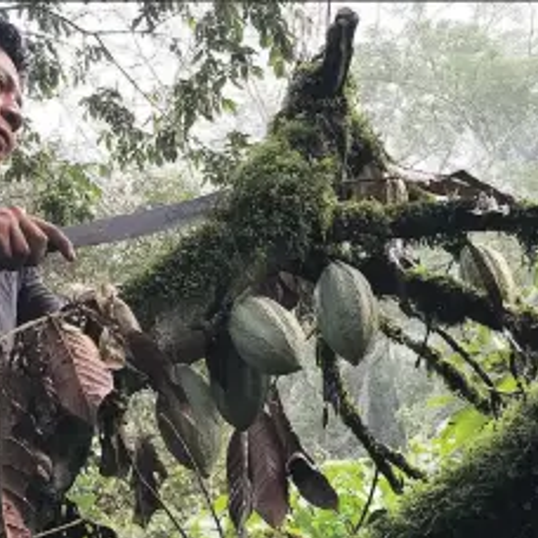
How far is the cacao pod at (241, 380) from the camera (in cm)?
139.8
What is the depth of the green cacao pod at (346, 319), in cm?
134.4
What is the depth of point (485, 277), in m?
1.47
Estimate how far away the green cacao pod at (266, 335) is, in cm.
131.5
